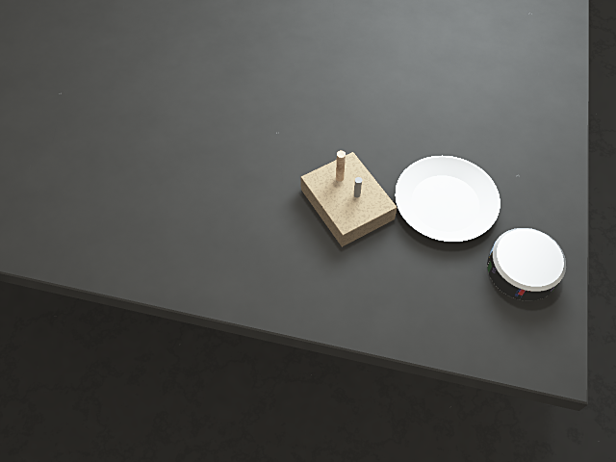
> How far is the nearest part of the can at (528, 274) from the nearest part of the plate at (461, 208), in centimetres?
Approx. 1.9 cm.
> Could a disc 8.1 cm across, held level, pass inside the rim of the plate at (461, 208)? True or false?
True.
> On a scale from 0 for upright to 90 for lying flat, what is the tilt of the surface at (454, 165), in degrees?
Approx. 55 deg.
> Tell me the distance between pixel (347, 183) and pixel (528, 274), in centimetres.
Approx. 24.4 cm.
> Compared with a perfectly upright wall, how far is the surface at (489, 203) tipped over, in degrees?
Approx. 56 deg.
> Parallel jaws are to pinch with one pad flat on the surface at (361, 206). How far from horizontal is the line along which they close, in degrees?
Approx. 90 deg.
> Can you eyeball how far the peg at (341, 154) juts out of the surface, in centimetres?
Approx. 4.9 cm.
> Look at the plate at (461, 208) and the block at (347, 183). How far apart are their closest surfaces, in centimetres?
Approx. 0.5 cm.
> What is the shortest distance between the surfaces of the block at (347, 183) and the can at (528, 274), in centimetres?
Approx. 12.4 cm.
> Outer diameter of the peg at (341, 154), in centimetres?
Approx. 1.1 cm.
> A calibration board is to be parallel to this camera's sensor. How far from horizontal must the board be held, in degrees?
Approx. 31 deg.
